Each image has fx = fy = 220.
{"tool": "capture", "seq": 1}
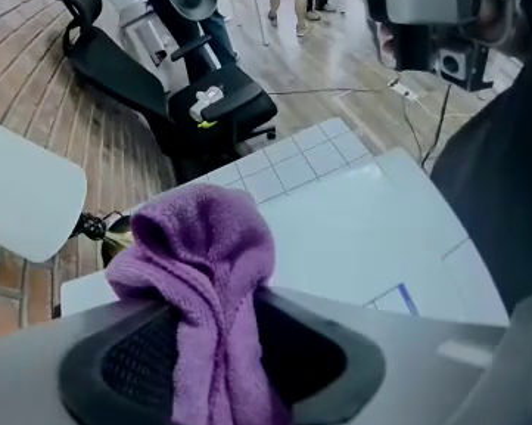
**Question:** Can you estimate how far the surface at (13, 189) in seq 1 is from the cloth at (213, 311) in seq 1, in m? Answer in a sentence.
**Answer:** A straight line from the cloth at (213, 311) in seq 1 to the surface at (13, 189) in seq 1 would be 0.255m long.

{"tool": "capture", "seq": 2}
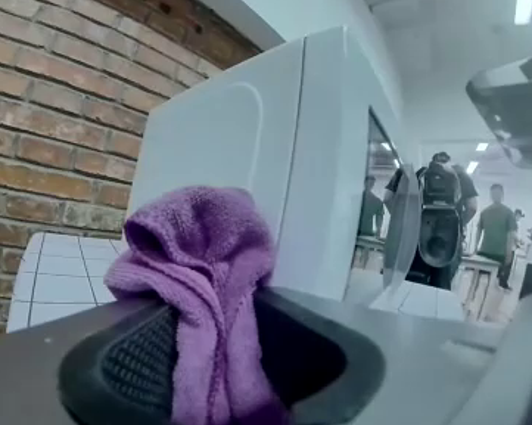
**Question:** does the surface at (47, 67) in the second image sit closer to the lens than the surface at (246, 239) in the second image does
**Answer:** No

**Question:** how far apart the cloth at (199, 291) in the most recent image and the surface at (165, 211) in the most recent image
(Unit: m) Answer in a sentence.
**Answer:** The distance separating the cloth at (199, 291) in the most recent image and the surface at (165, 211) in the most recent image is roughly 0.039m.

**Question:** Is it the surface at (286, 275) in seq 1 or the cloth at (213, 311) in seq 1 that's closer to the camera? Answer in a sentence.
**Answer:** Of the surface at (286, 275) in seq 1 and the cloth at (213, 311) in seq 1, the one in front from the camera's view is the cloth at (213, 311) in seq 1.

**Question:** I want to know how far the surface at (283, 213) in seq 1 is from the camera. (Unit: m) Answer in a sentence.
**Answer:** The distance from the camera to the surface at (283, 213) in seq 1 is 0.146m.

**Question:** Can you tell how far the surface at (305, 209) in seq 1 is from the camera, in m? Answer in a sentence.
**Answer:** From the lens, the surface at (305, 209) in seq 1 is about 0.144m away.

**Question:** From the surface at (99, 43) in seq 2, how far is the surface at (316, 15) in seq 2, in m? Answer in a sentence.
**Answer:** The real-world distance between the surface at (99, 43) in seq 2 and the surface at (316, 15) in seq 2 is approximately 0.875m.

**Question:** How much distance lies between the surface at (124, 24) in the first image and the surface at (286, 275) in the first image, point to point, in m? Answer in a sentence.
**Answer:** A string stretched from the surface at (124, 24) in the first image to the surface at (286, 275) in the first image would measure 2.106m.

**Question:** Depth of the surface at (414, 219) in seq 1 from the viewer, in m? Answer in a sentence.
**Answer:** The distance between the lens and the surface at (414, 219) in seq 1 is 0.134m.

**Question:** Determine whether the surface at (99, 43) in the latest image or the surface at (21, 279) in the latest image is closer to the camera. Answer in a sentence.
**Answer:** Depth-wise, of the surface at (99, 43) in the latest image and the surface at (21, 279) in the latest image, the nearer is the surface at (21, 279) in the latest image.

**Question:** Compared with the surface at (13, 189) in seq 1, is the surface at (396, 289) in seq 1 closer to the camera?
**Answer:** Yes

